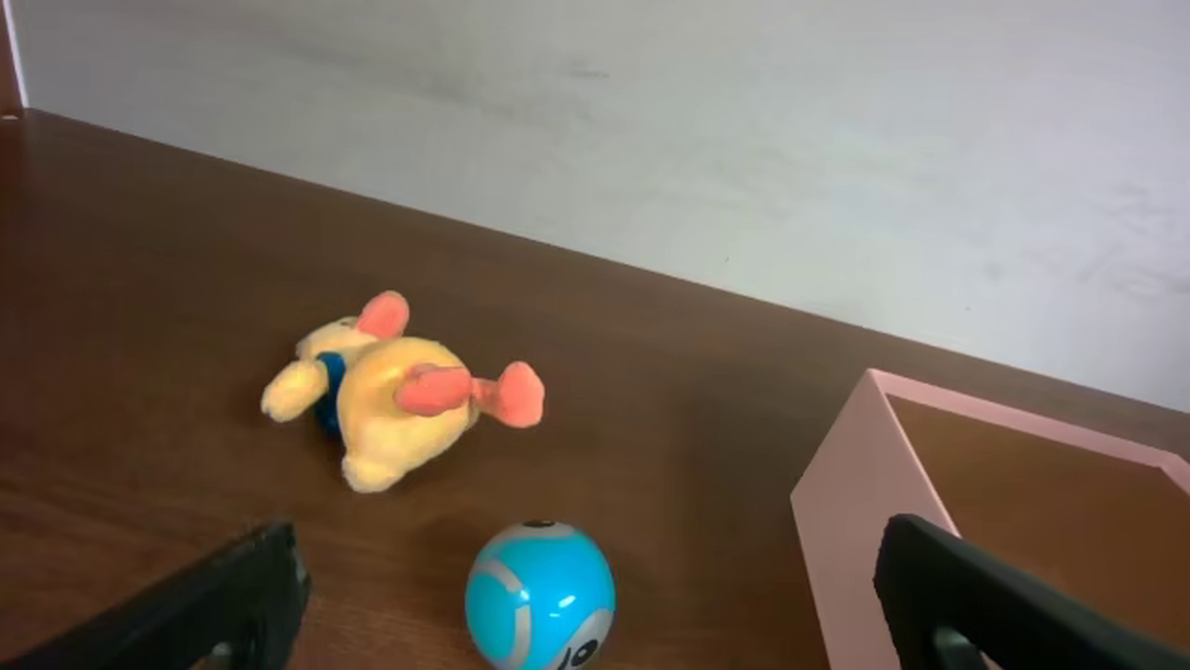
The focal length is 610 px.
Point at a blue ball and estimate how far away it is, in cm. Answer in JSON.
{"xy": [540, 583], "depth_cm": 21.6}
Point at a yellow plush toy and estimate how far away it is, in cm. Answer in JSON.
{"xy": [395, 397], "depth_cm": 25.6}
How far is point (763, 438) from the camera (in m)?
0.42
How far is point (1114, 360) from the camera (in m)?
0.66
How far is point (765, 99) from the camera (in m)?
0.54
